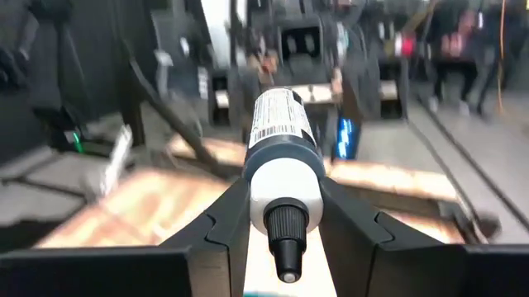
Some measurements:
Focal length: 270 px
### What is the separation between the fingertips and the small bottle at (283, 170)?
17 mm

